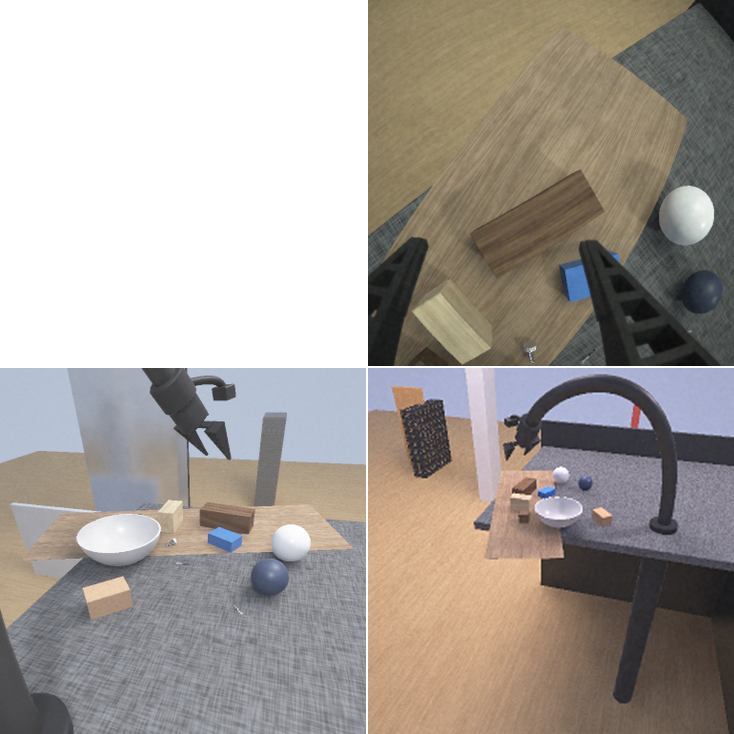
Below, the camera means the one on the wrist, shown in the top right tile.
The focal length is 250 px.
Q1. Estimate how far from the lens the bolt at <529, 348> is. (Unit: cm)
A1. 22.3

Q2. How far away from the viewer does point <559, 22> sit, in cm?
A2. 136.4

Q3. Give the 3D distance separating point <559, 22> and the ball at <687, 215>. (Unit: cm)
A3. 155.6

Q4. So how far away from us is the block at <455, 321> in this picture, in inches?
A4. 7.0

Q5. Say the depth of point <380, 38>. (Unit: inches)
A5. 43.4

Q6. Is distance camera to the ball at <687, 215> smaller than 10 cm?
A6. No.

